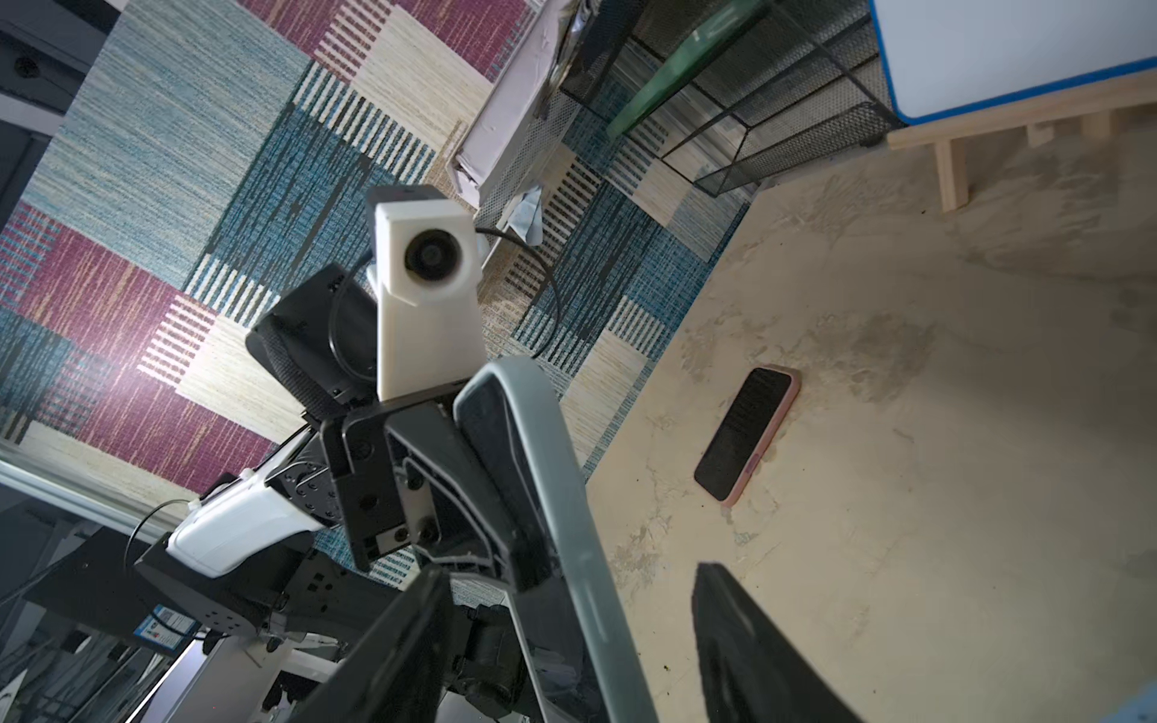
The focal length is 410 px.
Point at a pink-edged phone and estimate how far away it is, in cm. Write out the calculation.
Pixel: (769, 390)
Opposite edges: (711, 494), (782, 368)
Span in pixels = sqrt((782 - 711)^2 + (494 - 368)^2) = 145 px
Actual span: about 15.4 cm
Depth = focal length * actual span / span in pixels = 410 * 15.4 / 145 = 43.5 cm
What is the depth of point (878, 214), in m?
0.457
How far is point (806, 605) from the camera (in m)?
0.317
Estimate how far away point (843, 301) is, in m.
0.439
